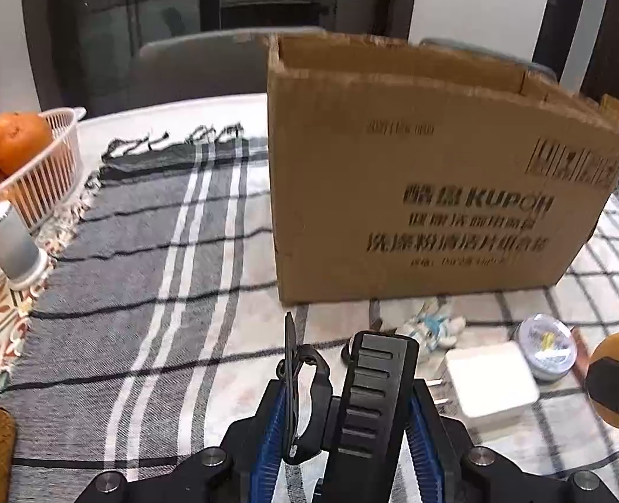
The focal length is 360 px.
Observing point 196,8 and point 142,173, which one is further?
point 196,8

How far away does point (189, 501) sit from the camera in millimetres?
58

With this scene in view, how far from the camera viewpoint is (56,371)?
0.20 meters

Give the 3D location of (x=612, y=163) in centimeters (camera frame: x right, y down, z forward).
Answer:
(19.0, -6.6, 16.7)

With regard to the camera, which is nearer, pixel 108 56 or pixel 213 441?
pixel 213 441

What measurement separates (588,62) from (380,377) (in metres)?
3.08

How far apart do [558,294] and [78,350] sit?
15.12 inches

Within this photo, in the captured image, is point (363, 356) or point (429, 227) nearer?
point (363, 356)

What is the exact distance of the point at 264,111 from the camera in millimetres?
511

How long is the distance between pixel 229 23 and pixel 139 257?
3234 millimetres

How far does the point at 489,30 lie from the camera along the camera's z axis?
1.17 m

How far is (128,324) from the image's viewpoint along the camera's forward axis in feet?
0.75

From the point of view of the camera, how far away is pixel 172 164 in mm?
392

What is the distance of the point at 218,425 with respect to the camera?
7.12 inches

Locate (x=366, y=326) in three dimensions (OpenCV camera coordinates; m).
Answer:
(0.037, 0.049, 0.232)

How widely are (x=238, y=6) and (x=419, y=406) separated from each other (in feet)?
11.22

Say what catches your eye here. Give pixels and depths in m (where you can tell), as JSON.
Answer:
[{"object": "small white cylinder", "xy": [13, 246]}, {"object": "white charger", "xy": [491, 387], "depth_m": 0.174}, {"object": "open cardboard box", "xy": [438, 193], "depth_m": 0.185}]

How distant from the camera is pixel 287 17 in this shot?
271.4 cm
